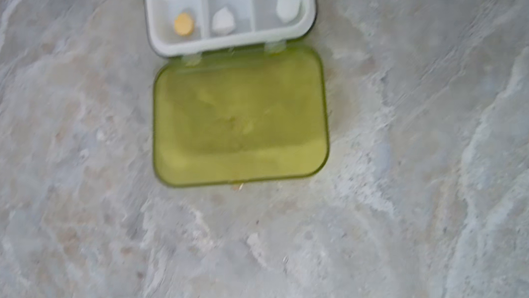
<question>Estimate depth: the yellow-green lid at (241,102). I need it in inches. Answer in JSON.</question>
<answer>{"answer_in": 8}</answer>
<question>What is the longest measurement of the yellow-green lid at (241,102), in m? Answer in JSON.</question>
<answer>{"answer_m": 0.11}</answer>
